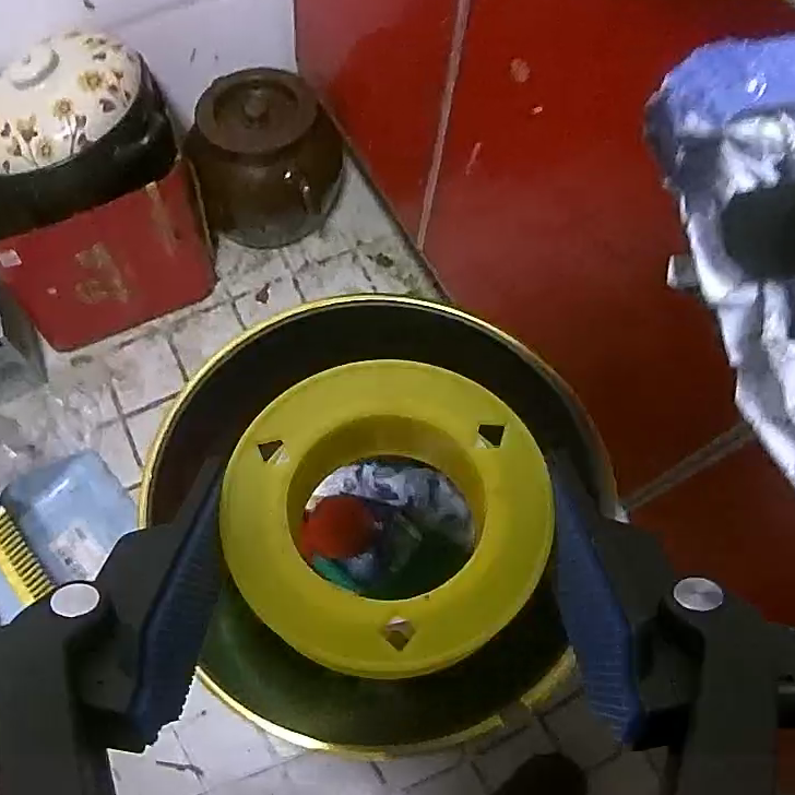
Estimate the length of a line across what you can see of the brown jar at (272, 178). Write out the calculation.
Physical span ~ 25.1 cm
Endpoints: (232, 73), (296, 240)
Span in the image = sqrt((296 - 232)**2 + (240 - 73)**2) = 179 px
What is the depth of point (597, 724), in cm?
67.3
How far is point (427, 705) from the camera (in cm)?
29.7
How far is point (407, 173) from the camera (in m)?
0.781
